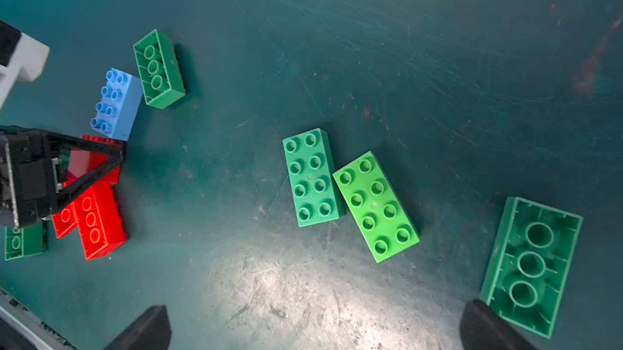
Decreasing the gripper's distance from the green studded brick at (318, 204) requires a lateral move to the right.
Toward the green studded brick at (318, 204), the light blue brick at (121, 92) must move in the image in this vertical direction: down.
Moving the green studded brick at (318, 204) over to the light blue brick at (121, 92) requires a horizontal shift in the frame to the left.
